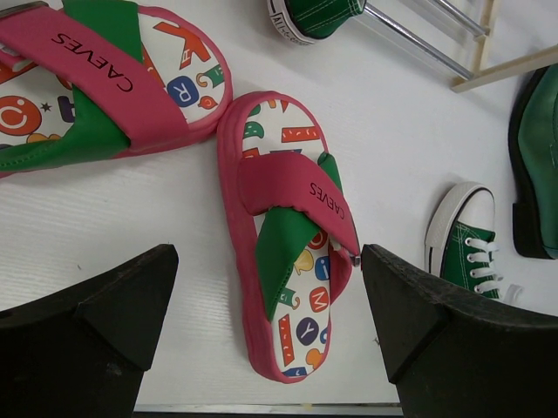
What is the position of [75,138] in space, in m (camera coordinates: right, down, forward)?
(-0.114, -0.042, 0.187)

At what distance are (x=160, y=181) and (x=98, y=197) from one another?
1.90 inches

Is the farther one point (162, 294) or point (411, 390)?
point (162, 294)

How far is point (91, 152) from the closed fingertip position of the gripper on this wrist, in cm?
13.2

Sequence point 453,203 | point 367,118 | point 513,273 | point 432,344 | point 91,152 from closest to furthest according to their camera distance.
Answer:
1. point 432,344
2. point 91,152
3. point 367,118
4. point 453,203
5. point 513,273

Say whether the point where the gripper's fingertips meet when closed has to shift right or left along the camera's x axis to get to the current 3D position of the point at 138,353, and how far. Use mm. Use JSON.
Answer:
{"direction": "left", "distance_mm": 42}

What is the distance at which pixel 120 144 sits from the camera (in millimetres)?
209

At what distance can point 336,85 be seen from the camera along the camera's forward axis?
1.155 ft

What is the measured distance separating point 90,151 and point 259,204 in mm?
112

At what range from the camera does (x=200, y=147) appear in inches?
11.65

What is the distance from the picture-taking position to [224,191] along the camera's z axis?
0.922ft

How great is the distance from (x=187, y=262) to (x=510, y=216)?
1.491ft

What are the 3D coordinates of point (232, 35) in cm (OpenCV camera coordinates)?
(-4.4, -16.0, 30.3)

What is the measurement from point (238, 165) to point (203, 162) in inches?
1.85

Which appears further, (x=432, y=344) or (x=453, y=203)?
(x=453, y=203)

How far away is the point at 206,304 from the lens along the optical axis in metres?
0.30

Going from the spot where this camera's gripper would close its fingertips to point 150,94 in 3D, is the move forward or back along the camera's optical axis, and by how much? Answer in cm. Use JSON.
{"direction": "forward", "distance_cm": 6.1}

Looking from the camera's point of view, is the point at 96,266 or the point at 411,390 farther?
the point at 96,266

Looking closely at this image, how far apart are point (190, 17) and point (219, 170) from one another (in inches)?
5.25

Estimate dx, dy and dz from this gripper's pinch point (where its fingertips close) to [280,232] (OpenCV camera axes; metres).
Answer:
(0.005, -0.003, 0.086)

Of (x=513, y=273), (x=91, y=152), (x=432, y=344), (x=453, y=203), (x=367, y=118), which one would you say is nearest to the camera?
(x=432, y=344)

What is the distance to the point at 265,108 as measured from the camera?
269 mm

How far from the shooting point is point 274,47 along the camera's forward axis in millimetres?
321

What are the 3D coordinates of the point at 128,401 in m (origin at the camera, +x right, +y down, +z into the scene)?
(-0.048, 0.059, 0.105)

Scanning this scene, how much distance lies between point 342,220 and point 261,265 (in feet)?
0.23

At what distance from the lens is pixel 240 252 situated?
0.940 ft

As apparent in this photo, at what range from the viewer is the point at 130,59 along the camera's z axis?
0.21 meters
